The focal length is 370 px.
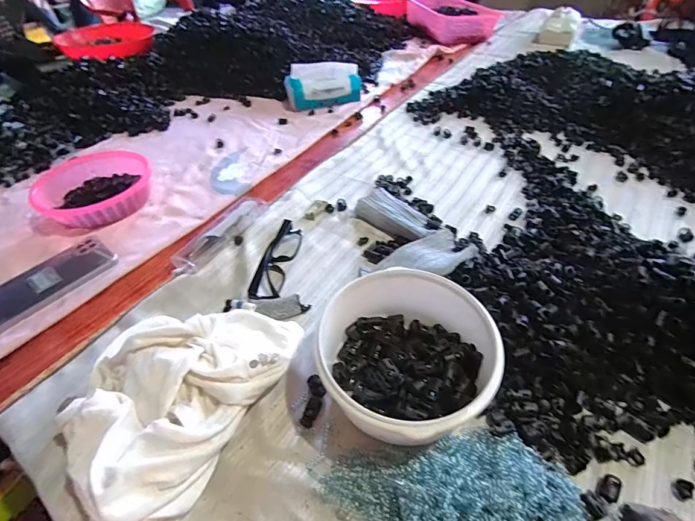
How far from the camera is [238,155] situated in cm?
72.2

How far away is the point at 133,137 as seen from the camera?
2.711 feet

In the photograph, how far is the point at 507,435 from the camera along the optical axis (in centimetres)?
33.0

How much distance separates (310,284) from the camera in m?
0.481

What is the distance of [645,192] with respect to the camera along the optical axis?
572 mm

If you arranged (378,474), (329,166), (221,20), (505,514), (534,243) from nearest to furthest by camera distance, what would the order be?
(505,514) → (378,474) → (534,243) → (329,166) → (221,20)

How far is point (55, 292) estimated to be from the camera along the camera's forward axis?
0.481m

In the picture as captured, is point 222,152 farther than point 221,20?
No

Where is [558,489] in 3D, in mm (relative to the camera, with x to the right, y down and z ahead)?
(170, 185, 300)

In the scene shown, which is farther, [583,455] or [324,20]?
[324,20]

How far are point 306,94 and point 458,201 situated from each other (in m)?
0.453

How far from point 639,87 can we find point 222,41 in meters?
0.961

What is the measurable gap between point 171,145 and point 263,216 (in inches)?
14.68

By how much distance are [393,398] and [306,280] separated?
0.202m

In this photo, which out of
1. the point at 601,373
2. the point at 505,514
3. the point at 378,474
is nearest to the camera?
the point at 505,514

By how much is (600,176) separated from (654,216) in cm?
10.3

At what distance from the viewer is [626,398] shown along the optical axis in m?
0.353

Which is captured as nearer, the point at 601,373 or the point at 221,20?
the point at 601,373

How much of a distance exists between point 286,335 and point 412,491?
18.8 cm

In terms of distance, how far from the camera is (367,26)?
1.132m

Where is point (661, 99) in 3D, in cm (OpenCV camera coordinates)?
(54.8, -28.2, 64.9)

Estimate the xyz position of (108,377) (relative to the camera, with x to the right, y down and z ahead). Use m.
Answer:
(-0.236, 0.116, 0.368)

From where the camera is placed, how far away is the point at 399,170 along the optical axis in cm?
65.0
